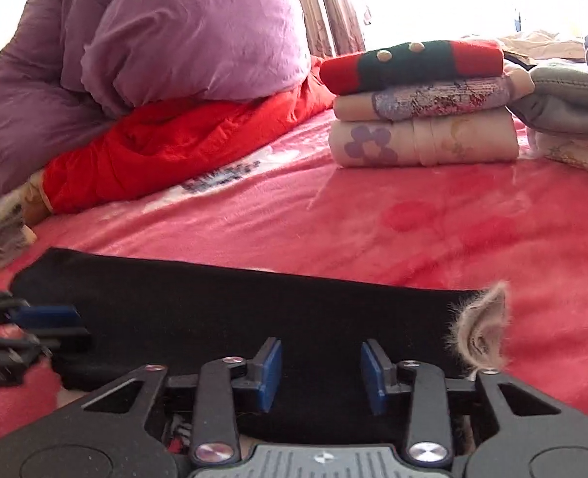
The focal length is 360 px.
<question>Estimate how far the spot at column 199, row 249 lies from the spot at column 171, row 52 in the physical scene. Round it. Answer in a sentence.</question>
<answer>The spot at column 171, row 52 and the spot at column 199, row 249 sit about 36 centimeters from each other.</answer>
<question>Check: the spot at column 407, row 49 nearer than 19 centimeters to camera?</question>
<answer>no</answer>
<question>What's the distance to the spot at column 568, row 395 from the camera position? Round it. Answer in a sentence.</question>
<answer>In camera coordinates, the spot at column 568, row 395 has a depth of 11 centimeters.</answer>
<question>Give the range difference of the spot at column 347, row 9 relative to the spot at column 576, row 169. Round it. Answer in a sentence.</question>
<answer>The offset in depth of the spot at column 347, row 9 relative to the spot at column 576, row 169 is 142 centimeters.</answer>
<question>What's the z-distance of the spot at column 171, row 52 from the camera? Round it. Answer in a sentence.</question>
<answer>The spot at column 171, row 52 lies at roughly 49 centimeters from the camera.</answer>
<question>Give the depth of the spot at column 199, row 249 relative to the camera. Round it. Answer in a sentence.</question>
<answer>From the lens, the spot at column 199, row 249 is about 32 centimeters away.</answer>
